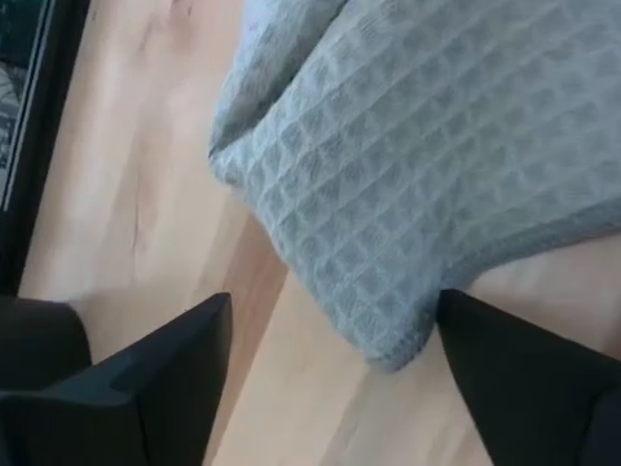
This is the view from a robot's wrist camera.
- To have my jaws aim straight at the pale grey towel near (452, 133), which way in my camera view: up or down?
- up
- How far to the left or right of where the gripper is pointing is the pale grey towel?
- right 1.0 inches
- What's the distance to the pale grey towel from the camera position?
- 3.7 inches
